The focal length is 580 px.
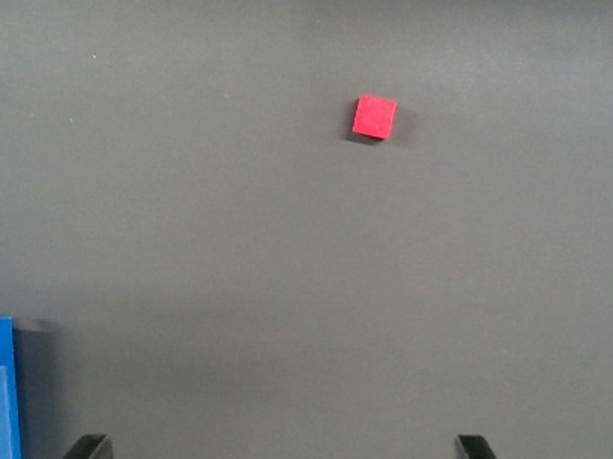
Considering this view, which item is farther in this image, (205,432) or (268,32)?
(205,432)

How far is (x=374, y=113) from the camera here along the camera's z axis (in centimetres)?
55.8

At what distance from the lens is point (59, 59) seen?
0.61m

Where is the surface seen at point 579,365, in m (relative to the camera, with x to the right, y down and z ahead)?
(0.292, 0.146, 0.612)

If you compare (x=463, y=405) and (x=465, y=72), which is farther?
(x=463, y=405)

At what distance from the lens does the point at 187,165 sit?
61.7cm

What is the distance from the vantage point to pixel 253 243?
623 mm

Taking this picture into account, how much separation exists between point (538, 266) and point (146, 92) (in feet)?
1.46

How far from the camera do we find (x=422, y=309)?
61.8 centimetres

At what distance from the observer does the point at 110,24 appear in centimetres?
60.3

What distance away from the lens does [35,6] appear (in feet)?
1.99

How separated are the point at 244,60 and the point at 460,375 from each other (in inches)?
15.90

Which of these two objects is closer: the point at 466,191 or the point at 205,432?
the point at 466,191

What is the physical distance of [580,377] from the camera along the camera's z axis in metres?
0.61

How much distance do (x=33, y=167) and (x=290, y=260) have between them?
296 millimetres

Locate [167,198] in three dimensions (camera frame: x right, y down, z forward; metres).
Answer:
(-0.148, -0.032, 0.624)

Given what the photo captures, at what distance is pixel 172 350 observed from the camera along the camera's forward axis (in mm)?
648

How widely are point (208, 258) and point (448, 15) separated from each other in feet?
1.14

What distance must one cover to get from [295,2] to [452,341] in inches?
15.21

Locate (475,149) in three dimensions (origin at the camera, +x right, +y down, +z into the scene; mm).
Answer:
(171, -81, 590)

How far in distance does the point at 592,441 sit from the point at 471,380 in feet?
0.50
